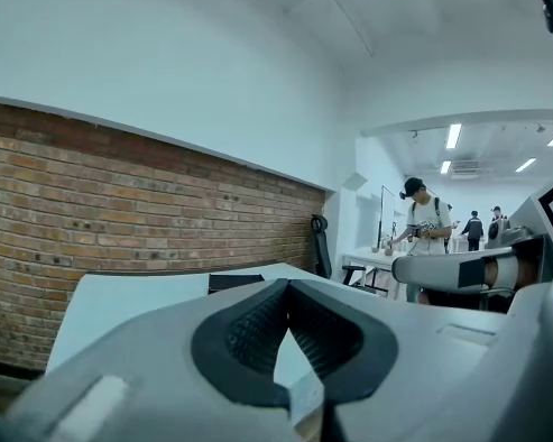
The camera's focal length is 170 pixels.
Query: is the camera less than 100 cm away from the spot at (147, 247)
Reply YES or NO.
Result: YES
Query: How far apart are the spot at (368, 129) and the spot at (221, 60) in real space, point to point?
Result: 155 cm
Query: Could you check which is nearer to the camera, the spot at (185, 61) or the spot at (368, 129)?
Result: the spot at (185, 61)
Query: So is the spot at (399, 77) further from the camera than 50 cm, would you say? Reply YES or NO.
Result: YES
